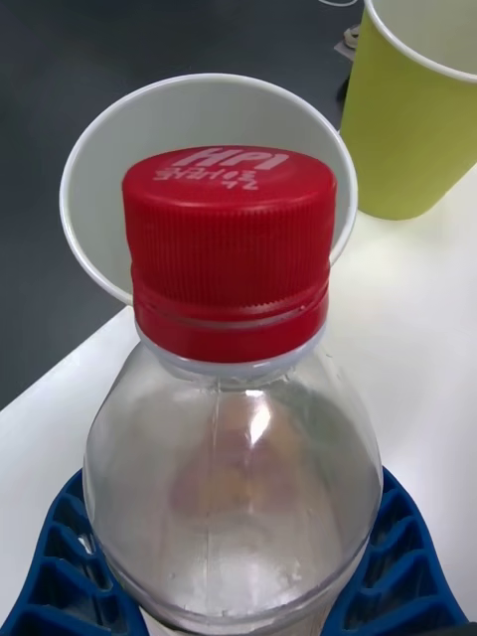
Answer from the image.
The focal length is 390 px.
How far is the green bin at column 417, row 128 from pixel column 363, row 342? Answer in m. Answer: Roughly 0.235 metres.
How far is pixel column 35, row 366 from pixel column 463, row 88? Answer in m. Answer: Roughly 0.521 metres.
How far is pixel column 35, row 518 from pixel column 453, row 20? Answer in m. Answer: Roughly 0.699 metres.
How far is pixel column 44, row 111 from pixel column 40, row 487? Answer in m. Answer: Roughly 0.598 metres.
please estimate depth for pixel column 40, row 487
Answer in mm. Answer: Roughly 410 millimetres.
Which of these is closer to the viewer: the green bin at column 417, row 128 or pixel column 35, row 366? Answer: The green bin at column 417, row 128.
